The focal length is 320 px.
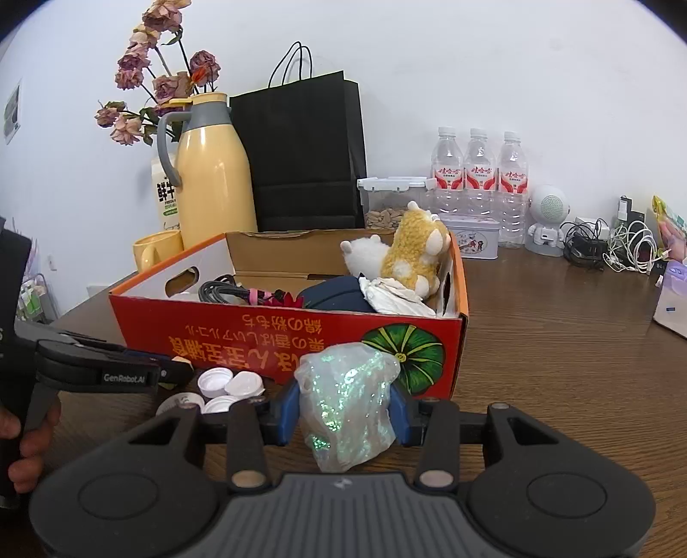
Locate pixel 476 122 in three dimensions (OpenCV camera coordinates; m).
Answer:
(0.259, -0.366, 0.508)

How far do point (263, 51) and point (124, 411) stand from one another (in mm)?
748

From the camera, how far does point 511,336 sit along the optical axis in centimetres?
28.3

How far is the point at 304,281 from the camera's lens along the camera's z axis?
44.0 centimetres

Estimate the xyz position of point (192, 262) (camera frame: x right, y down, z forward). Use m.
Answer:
(-0.202, -0.062, 0.390)

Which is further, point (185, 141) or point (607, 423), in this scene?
point (185, 141)

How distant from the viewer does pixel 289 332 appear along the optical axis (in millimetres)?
212

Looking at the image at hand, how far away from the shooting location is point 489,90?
1.539 ft

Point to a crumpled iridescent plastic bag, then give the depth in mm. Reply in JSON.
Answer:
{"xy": [348, 412], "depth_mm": 119}

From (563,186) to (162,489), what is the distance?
727 millimetres

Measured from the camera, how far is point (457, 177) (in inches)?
20.73

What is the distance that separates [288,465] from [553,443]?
15.2cm

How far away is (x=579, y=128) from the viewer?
0.438m

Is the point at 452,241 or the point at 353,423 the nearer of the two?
the point at 353,423

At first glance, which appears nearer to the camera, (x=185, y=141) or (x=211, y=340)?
(x=211, y=340)

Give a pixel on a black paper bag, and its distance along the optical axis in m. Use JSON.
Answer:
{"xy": [301, 150], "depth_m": 0.525}

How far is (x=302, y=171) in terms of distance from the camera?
542mm

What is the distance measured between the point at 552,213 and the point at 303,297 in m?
0.490

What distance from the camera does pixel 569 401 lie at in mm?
194
